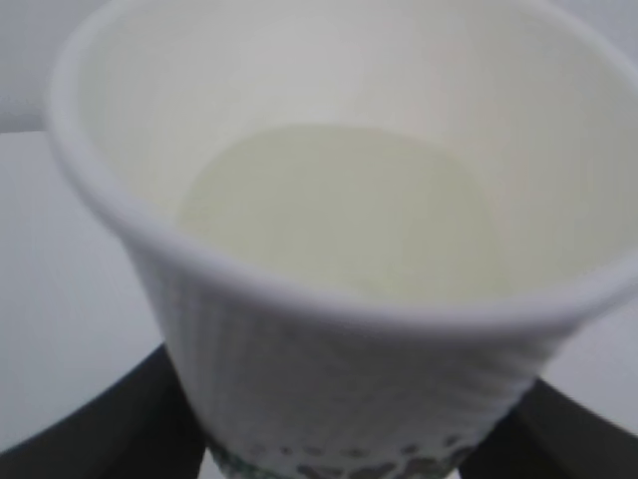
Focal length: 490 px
### Tell me the distance from the viewpoint to the spot at (x=583, y=440). Tell me briefly.
Estimated at 6.9 cm.

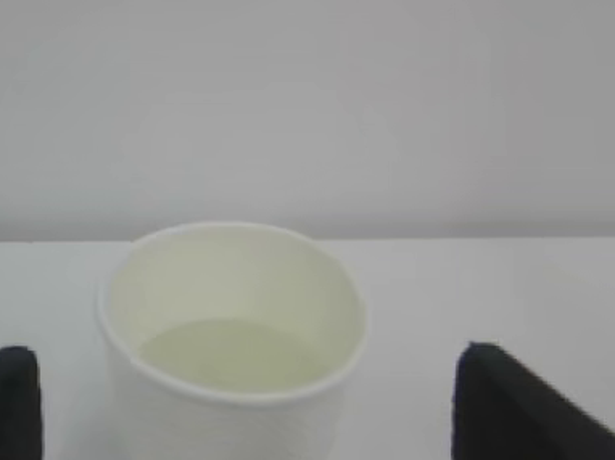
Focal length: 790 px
### Tell me the distance from the viewpoint to the spot at (x=168, y=168). Tell me briefly.
Estimated at 45.9 cm.

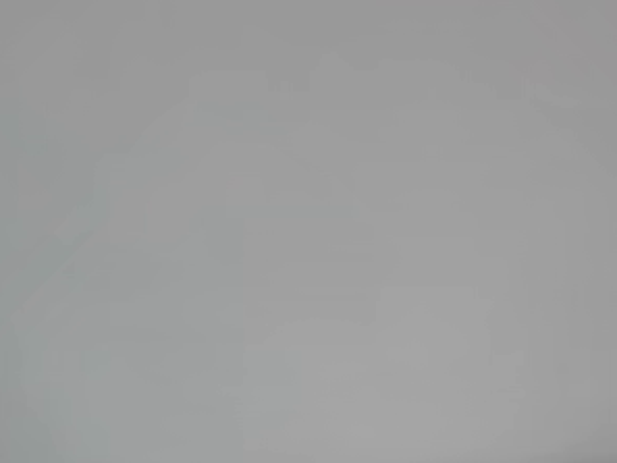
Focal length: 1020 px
### Tell me the distance from the viewpoint to the spot at (x=61, y=420). Tell me briefly.
Estimated at 60.8 cm.

